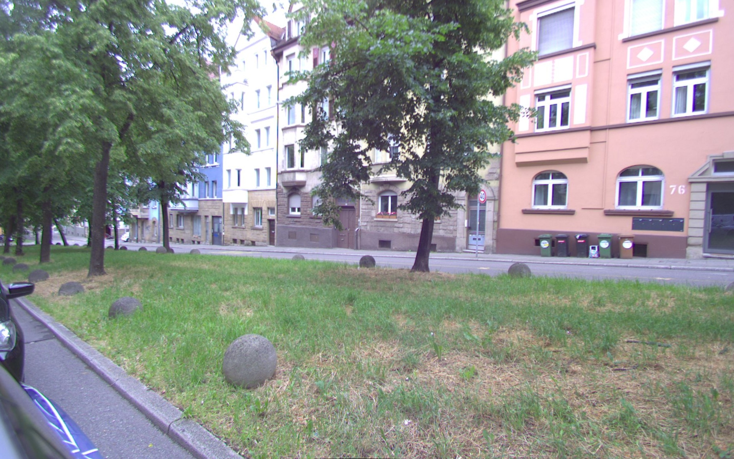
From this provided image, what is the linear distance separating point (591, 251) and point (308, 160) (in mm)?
18805

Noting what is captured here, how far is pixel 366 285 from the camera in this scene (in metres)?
7.54

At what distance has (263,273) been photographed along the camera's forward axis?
9.91 m

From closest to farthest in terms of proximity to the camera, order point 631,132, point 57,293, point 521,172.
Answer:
point 57,293
point 631,132
point 521,172

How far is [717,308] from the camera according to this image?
454 centimetres

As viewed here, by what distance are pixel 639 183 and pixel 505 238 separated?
549cm

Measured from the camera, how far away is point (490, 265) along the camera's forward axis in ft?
44.9

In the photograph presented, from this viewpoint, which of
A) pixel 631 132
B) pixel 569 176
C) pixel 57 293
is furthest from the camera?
pixel 569 176

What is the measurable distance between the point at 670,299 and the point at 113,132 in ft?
33.8

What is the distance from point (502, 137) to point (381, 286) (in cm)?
365

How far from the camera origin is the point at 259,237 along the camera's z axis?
104 feet

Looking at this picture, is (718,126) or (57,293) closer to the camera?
(57,293)

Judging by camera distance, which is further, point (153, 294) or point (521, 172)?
point (521, 172)

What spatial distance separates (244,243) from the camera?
3341 centimetres

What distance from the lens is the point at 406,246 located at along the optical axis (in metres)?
21.6

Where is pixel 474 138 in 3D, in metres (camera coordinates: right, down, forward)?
(2.17, -1.67, 7.28)

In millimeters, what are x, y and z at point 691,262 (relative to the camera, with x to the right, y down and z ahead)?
(10712, 1072, 12369)

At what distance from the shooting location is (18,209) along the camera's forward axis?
23701 mm

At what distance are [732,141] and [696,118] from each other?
4.21ft

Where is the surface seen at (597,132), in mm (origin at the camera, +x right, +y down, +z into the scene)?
(9465, -3743, 15299)

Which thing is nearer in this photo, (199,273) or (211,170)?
(199,273)

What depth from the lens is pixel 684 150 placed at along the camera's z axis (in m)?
13.5

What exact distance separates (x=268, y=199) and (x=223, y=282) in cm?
2295
